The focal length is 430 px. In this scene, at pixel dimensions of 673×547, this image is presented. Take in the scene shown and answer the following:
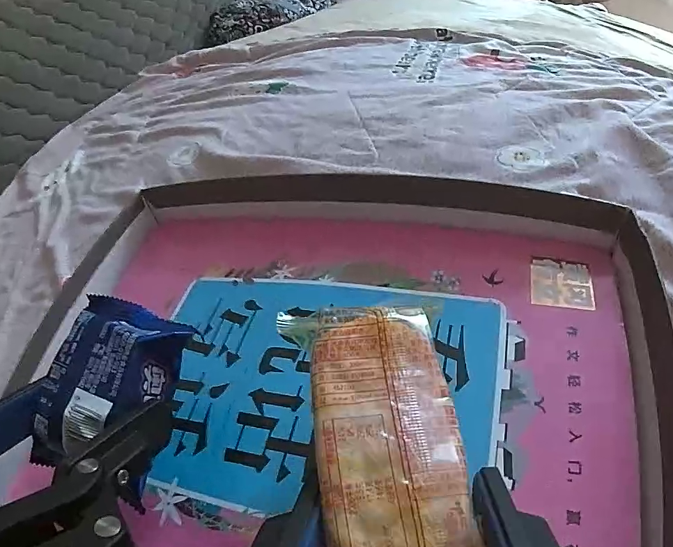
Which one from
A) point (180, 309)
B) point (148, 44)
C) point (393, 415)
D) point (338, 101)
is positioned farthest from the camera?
point (148, 44)

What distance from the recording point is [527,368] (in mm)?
162

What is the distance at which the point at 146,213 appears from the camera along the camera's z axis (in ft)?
0.928

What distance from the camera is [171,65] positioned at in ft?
2.144

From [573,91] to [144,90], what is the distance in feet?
1.911

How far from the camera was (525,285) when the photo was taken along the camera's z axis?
19.4 centimetres

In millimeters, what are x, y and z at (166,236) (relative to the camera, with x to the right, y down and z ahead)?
(-117, -30, 279)

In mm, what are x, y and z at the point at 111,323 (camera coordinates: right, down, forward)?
(-88, 15, 150)

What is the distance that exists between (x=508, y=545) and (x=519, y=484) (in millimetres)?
73

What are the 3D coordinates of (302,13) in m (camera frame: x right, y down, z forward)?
(-0.119, -0.702, 0.993)

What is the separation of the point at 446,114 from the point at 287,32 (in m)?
0.674

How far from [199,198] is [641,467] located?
0.285 m

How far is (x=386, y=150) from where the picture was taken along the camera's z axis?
29.6 cm

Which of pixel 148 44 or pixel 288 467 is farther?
pixel 148 44

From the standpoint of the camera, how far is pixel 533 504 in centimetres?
12.2

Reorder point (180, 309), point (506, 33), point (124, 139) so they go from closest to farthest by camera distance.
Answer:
point (180, 309) → point (124, 139) → point (506, 33)

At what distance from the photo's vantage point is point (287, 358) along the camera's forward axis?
189mm

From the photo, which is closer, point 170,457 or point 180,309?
point 170,457

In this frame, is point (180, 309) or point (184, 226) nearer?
point (180, 309)

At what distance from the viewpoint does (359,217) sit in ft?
0.807

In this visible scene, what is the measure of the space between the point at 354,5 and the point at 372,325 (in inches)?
47.36

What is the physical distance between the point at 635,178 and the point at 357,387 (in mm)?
254

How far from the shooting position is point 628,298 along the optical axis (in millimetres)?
171
